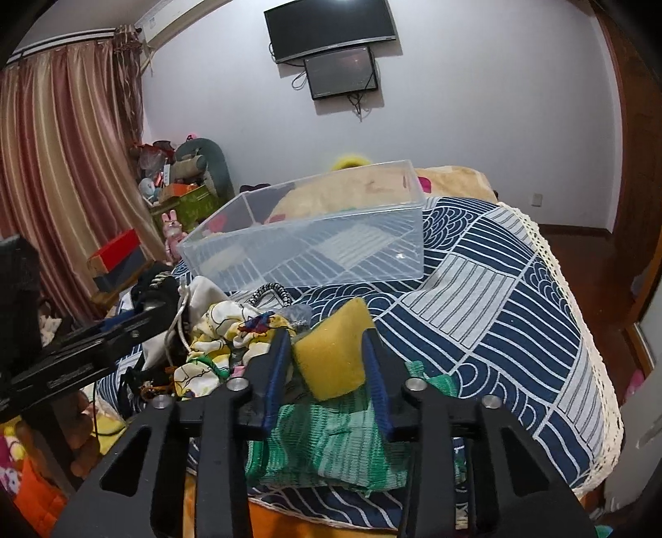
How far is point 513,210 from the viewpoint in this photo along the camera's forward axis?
0.26 metres

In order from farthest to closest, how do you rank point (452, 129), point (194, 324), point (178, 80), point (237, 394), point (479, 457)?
point (178, 80), point (452, 129), point (194, 324), point (237, 394), point (479, 457)

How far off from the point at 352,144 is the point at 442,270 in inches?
56.70

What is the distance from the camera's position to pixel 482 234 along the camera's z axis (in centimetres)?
21.3

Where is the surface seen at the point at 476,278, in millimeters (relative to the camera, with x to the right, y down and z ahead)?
(125, 3, 184)

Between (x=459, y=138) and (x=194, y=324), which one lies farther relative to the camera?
(x=459, y=138)

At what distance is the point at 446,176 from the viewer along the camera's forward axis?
712mm

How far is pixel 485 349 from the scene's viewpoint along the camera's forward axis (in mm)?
137

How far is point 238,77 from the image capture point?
126.2 cm

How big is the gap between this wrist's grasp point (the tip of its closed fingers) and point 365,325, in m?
0.02

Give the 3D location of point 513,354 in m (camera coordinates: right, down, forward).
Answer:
(0.120, 0.050, 0.123)

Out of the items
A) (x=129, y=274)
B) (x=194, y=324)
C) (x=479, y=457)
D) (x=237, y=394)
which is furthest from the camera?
(x=129, y=274)

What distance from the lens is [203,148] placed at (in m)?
1.52

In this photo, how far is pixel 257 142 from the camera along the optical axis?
1.54 meters

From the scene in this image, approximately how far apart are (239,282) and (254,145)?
160.8cm

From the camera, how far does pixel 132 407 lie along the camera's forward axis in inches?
5.92

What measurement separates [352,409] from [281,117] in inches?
66.87

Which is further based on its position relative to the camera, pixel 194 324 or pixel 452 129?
pixel 452 129

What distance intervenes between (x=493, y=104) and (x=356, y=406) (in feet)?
5.53

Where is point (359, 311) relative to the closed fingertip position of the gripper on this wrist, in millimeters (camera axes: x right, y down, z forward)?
(18, -16, 8)

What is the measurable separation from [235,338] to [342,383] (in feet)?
0.22

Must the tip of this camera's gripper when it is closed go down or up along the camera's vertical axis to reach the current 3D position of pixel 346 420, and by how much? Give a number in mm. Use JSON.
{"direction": "down", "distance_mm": 32}

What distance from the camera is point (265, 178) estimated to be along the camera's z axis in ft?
5.52

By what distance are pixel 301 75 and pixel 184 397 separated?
1677 millimetres

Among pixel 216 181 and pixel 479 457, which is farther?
pixel 216 181

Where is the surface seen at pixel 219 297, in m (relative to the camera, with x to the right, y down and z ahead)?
(-0.087, 0.019, 0.201)

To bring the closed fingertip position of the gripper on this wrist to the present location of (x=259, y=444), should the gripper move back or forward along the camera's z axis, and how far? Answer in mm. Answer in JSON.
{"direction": "back", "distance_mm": 25}
